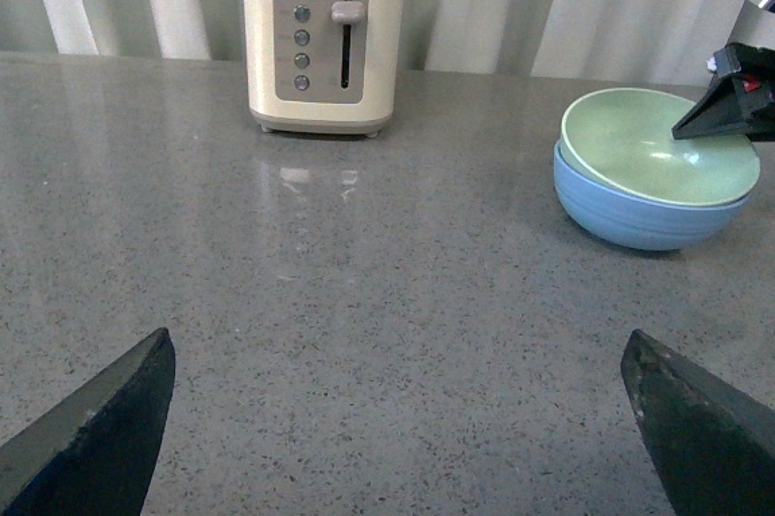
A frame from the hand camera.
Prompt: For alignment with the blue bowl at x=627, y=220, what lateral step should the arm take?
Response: right 0.185 m

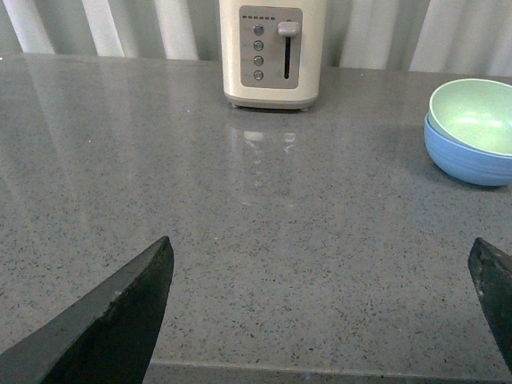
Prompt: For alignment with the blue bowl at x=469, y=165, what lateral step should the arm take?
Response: right 0.183 m

